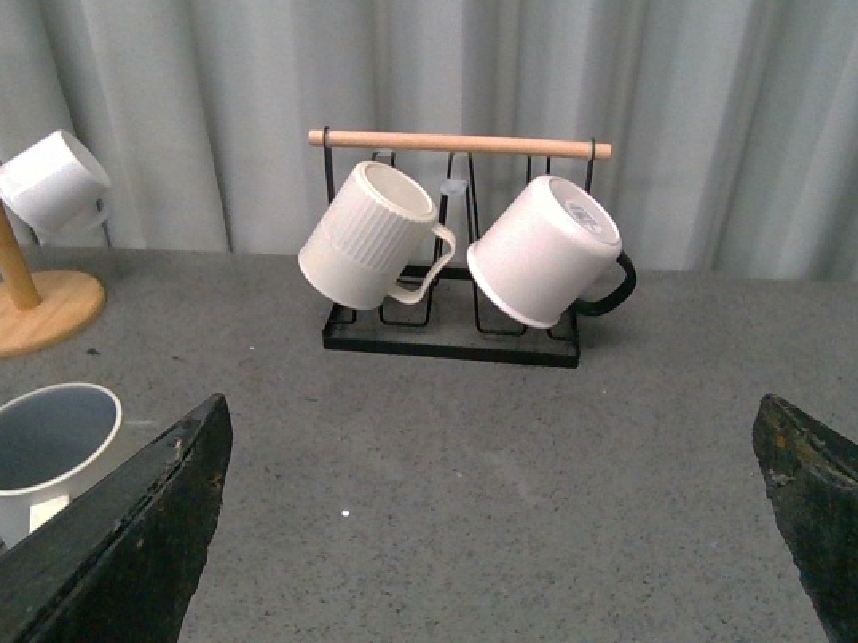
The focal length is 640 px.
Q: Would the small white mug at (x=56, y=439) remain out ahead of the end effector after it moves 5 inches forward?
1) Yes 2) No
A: 1)
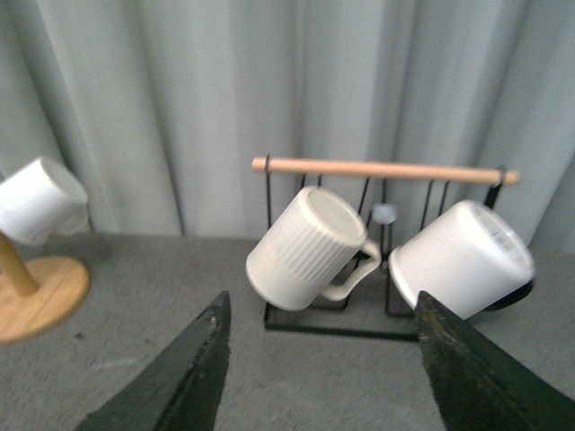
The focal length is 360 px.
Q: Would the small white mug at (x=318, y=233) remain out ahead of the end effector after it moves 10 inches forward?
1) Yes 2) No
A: 2)
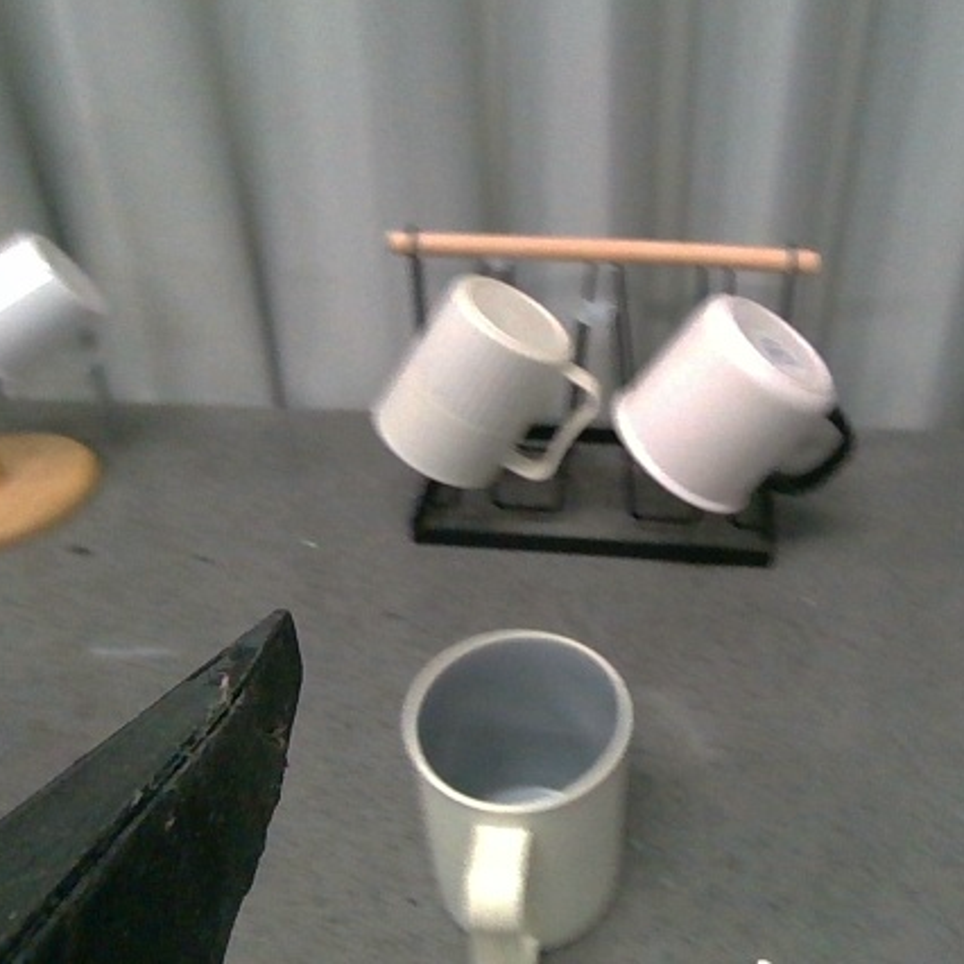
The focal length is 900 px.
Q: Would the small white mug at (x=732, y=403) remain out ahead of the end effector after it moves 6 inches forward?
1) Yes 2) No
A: 1)
